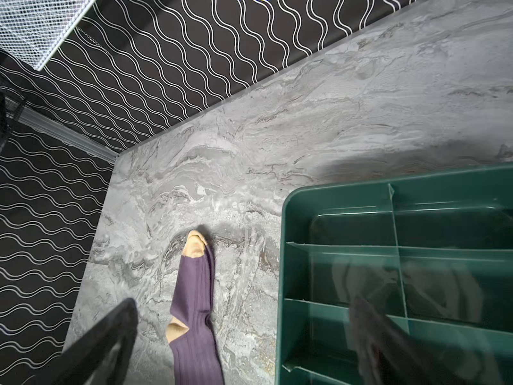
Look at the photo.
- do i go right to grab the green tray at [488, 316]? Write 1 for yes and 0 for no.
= 1
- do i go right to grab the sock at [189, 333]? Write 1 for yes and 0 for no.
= 0
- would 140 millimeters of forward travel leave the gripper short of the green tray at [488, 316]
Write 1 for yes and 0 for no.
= 0
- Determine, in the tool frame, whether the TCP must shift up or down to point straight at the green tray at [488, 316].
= down
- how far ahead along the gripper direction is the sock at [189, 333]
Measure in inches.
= 7.0
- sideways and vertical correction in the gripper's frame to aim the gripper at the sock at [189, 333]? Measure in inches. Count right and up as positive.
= -3.9, -12.2
